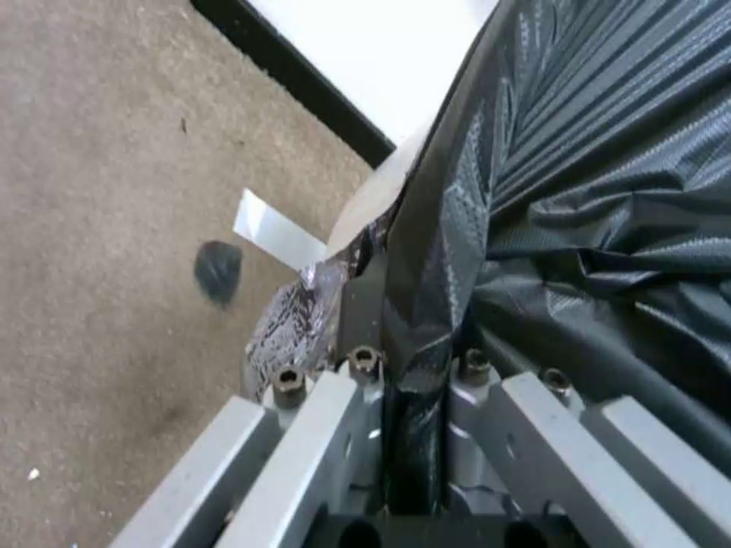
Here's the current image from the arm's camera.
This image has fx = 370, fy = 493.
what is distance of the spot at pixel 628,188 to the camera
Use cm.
Approximately 14.3 cm.
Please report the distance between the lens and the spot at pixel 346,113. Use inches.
Approximately 23.1 in.
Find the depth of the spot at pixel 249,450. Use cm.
Approximately 8.0 cm.
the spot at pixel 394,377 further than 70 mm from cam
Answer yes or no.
Yes.
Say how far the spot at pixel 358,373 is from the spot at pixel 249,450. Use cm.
Approximately 3.2 cm.
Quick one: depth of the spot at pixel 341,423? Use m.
Approximately 0.081 m.
